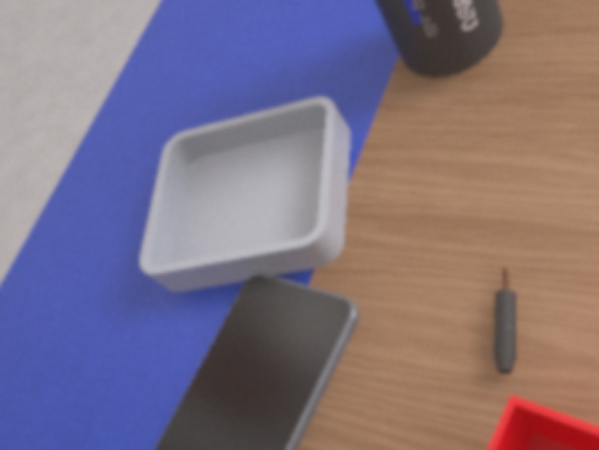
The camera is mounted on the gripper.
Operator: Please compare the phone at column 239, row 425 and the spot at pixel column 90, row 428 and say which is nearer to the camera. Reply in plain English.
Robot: For the phone at column 239, row 425 versus the spot at pixel column 90, row 428, closer to the camera is the phone at column 239, row 425.
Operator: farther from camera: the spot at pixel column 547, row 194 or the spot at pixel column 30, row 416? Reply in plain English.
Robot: Of the two, the spot at pixel column 547, row 194 and the spot at pixel column 30, row 416, the farther is the spot at pixel column 30, row 416.
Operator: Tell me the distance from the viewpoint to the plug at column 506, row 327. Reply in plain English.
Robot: The estimated depth of the plug at column 506, row 327 from the camera is 30.6 cm.
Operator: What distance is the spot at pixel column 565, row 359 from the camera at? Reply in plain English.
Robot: The z-distance from the camera to the spot at pixel column 565, row 359 is 29.4 cm.
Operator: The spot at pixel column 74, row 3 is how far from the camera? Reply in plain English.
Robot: The spot at pixel column 74, row 3 sits 208.0 cm from the camera.
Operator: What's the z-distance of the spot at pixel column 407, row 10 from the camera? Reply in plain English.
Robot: The photo places the spot at pixel column 407, row 10 at a depth of 38.3 cm.
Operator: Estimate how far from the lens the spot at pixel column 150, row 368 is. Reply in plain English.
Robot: The photo places the spot at pixel column 150, row 368 at a depth of 40.7 cm.
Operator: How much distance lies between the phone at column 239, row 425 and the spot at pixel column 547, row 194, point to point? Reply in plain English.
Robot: The straight-line distance between the phone at column 239, row 425 and the spot at pixel column 547, row 194 is 19.6 cm.
